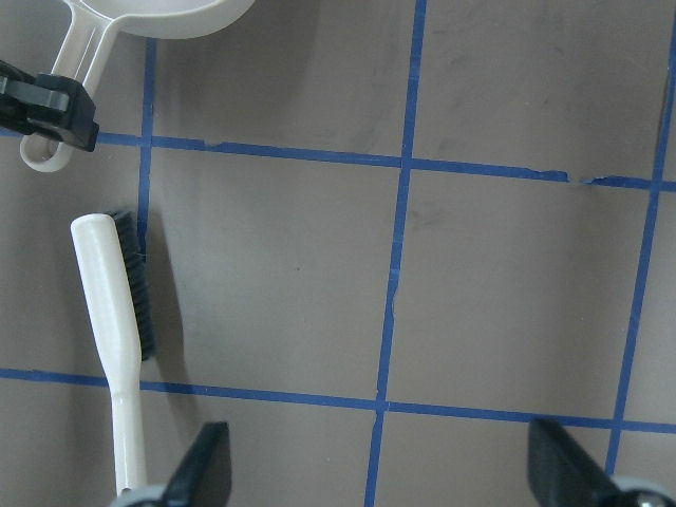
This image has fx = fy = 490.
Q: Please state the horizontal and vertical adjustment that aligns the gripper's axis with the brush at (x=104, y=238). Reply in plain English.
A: The in-plane displacement from the gripper axis to the brush at (x=104, y=238) amounts to 0.213 metres to the left and 0.045 metres up.
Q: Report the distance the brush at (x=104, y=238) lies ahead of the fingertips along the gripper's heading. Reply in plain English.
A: Measured along the approach axis, the fingertips are short of the brush at (x=104, y=238) by 0.257 metres.
